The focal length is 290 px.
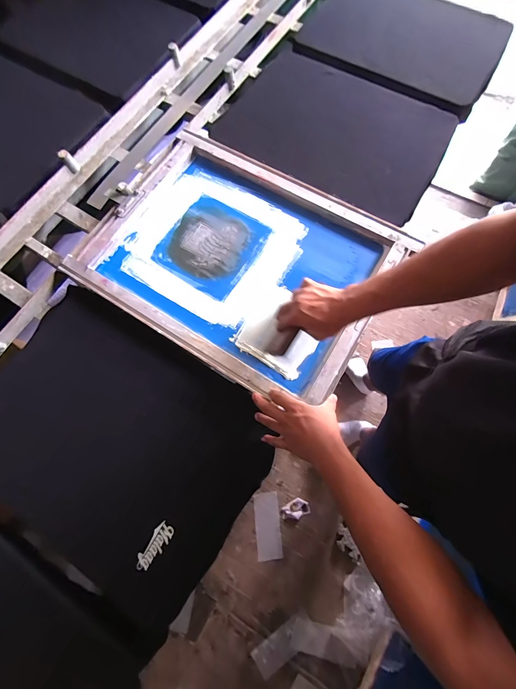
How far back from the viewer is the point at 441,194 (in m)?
1.571

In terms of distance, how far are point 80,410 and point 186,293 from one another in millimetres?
319

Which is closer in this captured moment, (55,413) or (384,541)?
(384,541)

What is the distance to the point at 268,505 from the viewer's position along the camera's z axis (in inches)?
50.92

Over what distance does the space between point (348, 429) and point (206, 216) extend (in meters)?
0.993

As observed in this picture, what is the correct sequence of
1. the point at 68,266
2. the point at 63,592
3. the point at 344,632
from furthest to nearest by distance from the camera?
the point at 344,632 > the point at 68,266 > the point at 63,592

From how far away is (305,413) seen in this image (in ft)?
1.622

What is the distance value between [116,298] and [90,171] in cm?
44.0

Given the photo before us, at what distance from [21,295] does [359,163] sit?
0.883 meters

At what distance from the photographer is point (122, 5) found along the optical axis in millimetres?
923

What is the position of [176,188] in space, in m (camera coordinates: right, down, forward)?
(-0.201, -0.389, 0.717)

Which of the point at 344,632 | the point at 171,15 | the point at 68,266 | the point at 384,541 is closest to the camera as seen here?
the point at 384,541

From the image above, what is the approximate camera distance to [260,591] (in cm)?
123.9

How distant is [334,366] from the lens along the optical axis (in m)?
0.582

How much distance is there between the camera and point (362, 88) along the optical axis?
787mm

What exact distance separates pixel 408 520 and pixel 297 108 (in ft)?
3.236

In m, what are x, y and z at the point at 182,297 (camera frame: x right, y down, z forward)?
(-0.169, -0.107, 0.662)

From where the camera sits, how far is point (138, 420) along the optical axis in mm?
651

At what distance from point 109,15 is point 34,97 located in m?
0.438

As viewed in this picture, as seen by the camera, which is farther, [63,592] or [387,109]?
[387,109]

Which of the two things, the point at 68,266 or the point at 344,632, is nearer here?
the point at 68,266

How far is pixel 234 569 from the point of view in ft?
4.117

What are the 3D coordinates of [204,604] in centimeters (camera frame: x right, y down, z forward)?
(-20.4, 101.2, 122.3)
